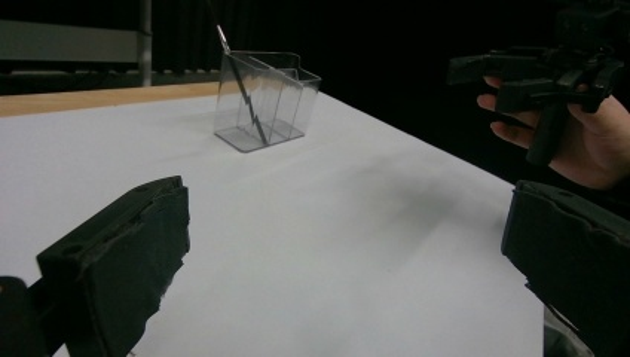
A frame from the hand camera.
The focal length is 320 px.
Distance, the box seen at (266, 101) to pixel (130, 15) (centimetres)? 183.6
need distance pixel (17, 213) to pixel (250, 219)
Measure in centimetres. 16.6
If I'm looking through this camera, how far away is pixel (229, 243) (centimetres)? 25.9
